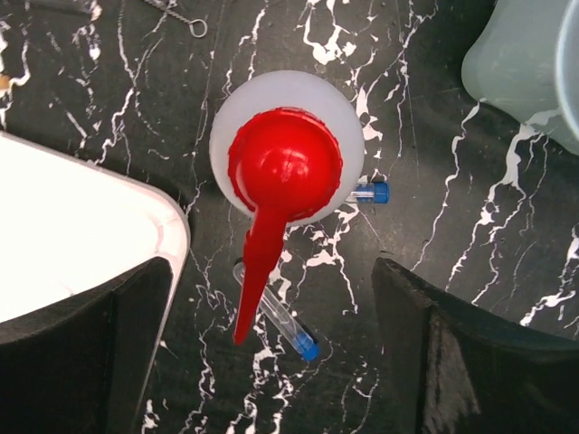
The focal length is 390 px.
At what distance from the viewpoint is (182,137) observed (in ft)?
0.79

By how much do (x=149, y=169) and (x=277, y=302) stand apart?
0.399 feet

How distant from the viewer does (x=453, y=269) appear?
26.4 centimetres

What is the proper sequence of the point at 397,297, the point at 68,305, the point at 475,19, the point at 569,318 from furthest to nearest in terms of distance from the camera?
the point at 569,318
the point at 475,19
the point at 397,297
the point at 68,305

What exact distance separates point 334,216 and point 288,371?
0.403 ft

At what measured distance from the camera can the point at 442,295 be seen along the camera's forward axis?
0.10m

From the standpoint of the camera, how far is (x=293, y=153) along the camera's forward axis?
9.8 centimetres

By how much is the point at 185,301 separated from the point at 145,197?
79mm

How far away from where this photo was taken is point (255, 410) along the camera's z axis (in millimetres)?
299

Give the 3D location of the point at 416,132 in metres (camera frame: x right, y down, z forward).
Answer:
(0.077, -0.052, 0.239)

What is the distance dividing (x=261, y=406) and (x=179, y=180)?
0.595 feet

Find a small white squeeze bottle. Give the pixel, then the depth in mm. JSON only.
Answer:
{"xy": [284, 145], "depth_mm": 98}

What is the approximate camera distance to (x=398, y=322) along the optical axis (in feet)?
0.38

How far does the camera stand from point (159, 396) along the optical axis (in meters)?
0.30

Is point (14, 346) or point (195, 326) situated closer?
point (14, 346)

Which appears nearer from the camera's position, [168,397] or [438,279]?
[438,279]

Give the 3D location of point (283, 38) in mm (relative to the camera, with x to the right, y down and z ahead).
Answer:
(-3, -103, 225)

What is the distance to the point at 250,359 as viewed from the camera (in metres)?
0.29
